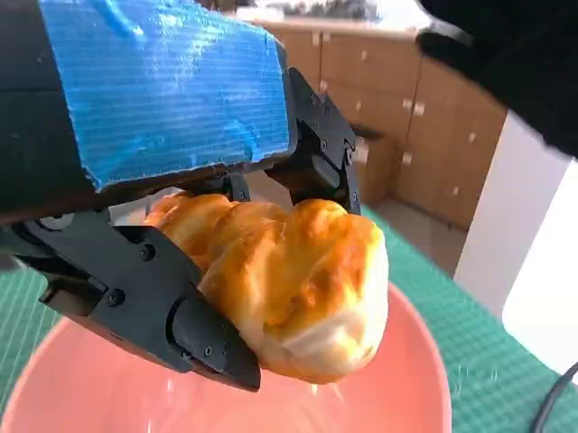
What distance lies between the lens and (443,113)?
160.0 centimetres

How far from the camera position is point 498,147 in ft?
2.701

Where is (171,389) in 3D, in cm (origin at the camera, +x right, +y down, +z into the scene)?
(-7.9, 11.5, 23.7)

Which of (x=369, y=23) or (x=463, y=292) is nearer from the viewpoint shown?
(x=463, y=292)

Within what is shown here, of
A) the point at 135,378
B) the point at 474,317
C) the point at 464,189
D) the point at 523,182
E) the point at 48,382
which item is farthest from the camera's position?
the point at 464,189

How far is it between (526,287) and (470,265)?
0.140 meters

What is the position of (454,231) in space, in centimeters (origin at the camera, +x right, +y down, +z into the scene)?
(80.1, 6.0, 169.1)

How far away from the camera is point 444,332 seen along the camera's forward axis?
30.8cm

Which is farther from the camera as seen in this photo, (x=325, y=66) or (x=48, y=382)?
(x=325, y=66)

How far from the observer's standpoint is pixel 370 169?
178.9 centimetres

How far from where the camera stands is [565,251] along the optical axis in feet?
2.724

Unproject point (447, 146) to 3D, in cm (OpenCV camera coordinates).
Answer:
(74.1, -33.6, 163.6)

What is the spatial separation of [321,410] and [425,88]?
5.553ft

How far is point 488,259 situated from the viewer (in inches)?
36.48

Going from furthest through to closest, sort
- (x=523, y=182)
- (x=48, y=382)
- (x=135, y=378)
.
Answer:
1. (x=523, y=182)
2. (x=135, y=378)
3. (x=48, y=382)

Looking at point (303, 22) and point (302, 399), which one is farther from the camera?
point (303, 22)

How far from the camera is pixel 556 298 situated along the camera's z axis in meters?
0.830

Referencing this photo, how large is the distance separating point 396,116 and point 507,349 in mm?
1669

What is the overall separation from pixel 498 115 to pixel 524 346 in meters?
1.409

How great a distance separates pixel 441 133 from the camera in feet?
5.379

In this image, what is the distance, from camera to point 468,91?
1.488 m

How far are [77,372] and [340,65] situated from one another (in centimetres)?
205.5

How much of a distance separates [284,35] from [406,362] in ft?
7.806
